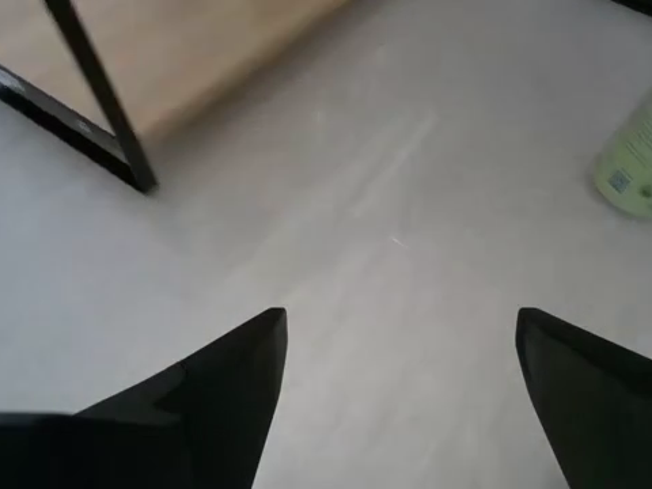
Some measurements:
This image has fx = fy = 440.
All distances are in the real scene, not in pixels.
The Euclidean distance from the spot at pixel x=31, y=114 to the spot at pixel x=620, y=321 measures 40.9 cm.
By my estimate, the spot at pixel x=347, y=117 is 33.6 cm from the camera.
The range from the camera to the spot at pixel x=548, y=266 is 27.5 cm.
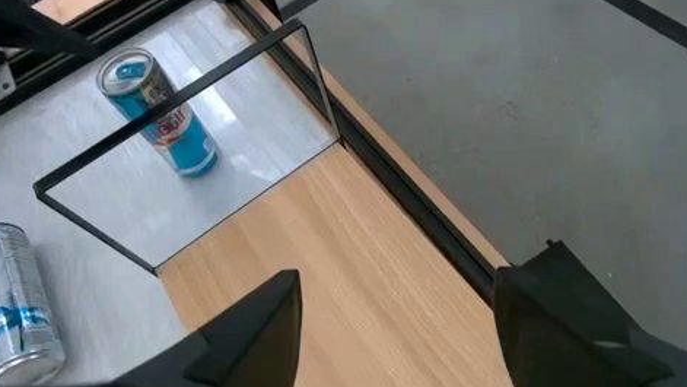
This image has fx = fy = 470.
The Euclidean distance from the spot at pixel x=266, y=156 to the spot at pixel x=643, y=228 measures 112.9 cm.
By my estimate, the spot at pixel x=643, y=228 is 121.4 cm from the camera.
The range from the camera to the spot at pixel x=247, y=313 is 8.1 cm.
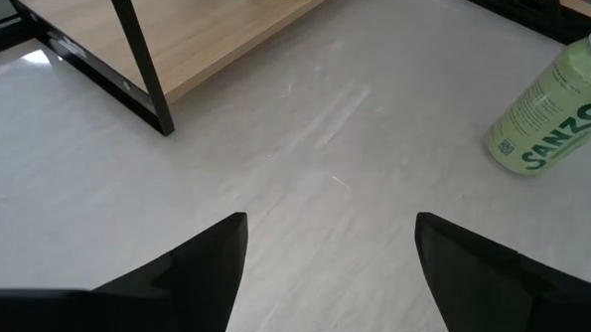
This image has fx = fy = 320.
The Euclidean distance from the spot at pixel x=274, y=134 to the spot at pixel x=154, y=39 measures 13.4 cm.
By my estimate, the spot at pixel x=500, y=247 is 7.7 cm from the camera.
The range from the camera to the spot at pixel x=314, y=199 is 27.1 cm.
